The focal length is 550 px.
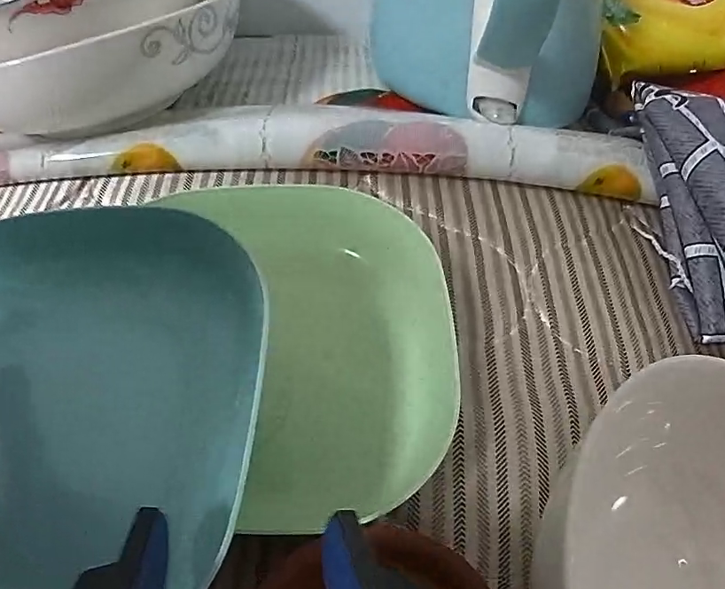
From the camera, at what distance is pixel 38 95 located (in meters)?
0.230

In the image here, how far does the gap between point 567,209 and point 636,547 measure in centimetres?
17.2

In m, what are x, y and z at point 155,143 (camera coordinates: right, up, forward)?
(-0.102, 0.081, 0.261)

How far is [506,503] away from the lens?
0.174 m

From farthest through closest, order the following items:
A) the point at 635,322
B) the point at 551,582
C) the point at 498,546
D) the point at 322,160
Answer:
the point at 322,160 > the point at 635,322 > the point at 498,546 > the point at 551,582

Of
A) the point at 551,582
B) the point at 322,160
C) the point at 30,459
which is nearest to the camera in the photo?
the point at 551,582

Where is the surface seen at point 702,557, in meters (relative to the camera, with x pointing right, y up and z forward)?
(0.138, -0.090, 0.163)

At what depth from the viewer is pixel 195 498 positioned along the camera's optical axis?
0.402ft

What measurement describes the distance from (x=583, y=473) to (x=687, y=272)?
0.565 ft

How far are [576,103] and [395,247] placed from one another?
0.177 metres

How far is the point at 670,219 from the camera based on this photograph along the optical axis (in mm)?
249

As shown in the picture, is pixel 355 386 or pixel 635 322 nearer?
pixel 355 386

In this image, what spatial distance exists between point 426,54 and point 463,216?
0.328ft

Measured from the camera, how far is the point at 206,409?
0.141 metres

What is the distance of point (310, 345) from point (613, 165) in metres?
0.190

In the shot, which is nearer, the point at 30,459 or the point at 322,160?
the point at 30,459

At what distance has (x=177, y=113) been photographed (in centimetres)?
29.8

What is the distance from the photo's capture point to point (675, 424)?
15.0 cm

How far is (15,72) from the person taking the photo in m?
0.214

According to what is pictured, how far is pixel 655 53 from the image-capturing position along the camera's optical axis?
0.989 ft

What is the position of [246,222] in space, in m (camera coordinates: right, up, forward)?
(-0.048, 0.031, 0.226)

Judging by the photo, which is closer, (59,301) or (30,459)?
(30,459)

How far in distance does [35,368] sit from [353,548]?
4.84 inches
